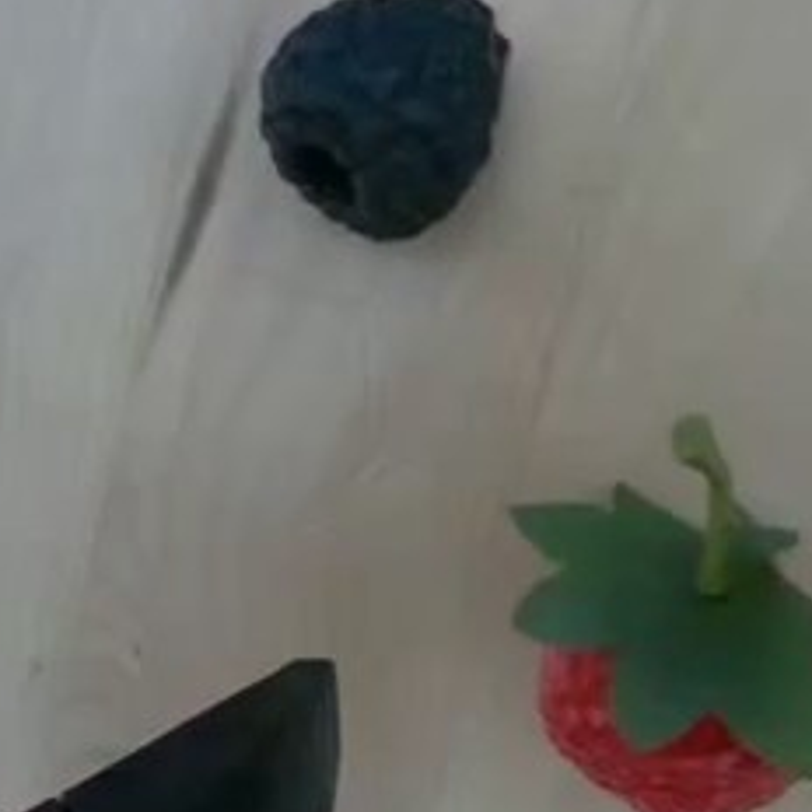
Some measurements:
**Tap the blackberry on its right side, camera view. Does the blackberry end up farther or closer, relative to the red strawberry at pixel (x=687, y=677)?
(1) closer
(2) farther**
(2) farther

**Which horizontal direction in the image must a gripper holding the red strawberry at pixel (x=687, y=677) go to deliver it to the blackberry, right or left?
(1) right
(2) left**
(2) left

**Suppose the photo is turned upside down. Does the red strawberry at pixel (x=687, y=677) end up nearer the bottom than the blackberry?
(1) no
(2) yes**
(1) no

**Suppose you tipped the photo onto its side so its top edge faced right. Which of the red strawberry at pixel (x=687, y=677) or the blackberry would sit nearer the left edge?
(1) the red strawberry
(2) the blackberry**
(1) the red strawberry

